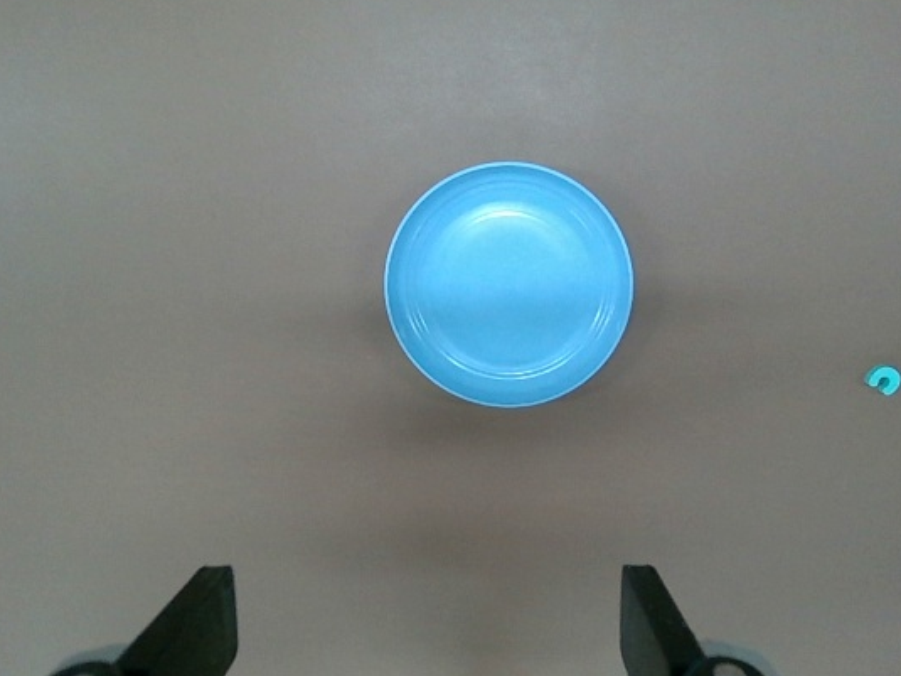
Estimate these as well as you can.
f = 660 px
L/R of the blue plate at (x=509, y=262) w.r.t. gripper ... right
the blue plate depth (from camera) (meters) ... 0.53
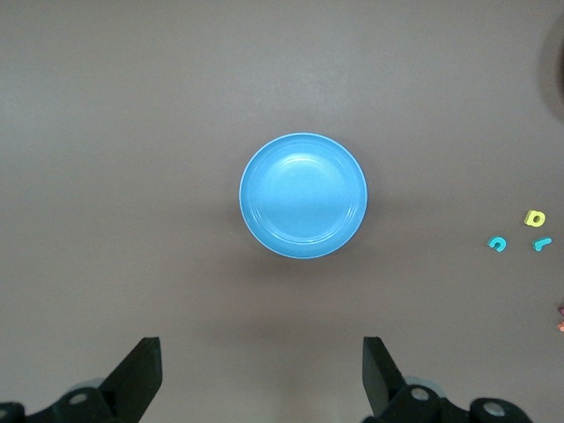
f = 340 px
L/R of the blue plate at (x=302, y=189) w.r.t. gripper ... right
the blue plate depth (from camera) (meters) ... 0.54
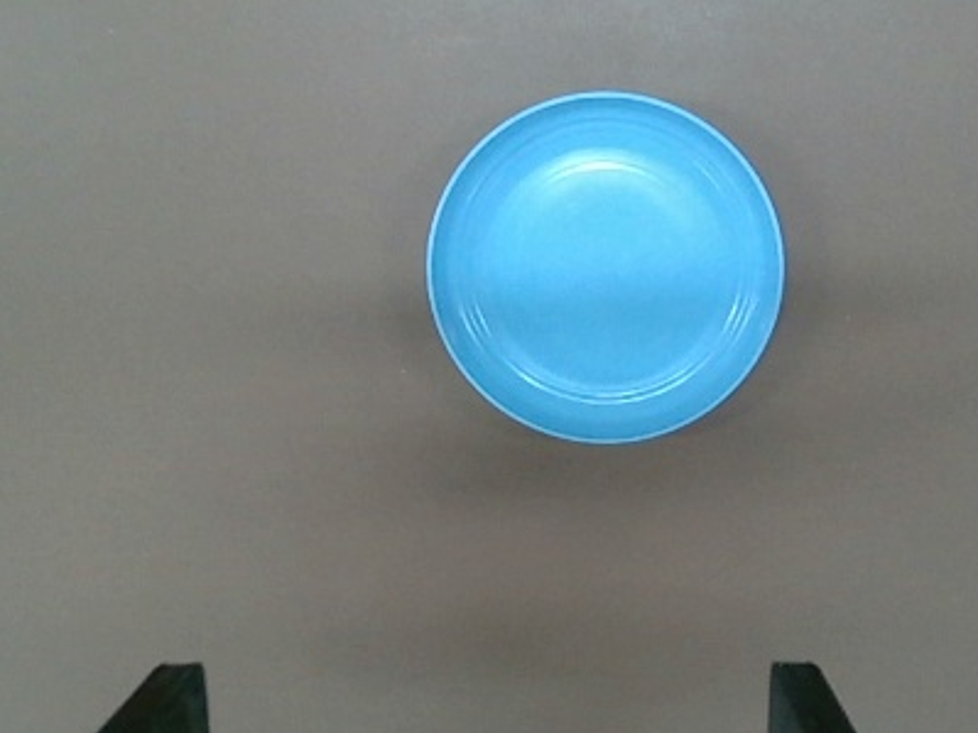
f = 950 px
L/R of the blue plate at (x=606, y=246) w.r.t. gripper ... right
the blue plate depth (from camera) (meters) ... 0.54
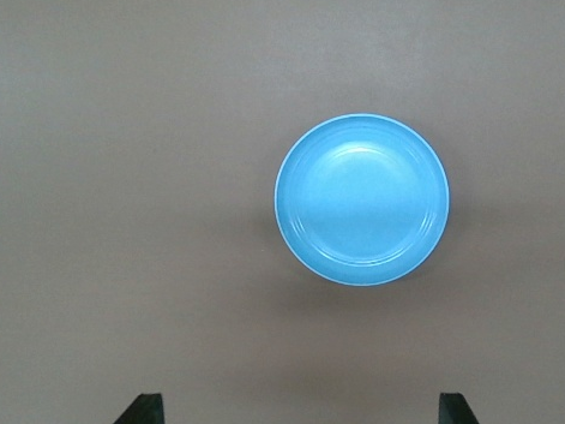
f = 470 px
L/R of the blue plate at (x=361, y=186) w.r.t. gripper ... right
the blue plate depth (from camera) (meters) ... 0.54
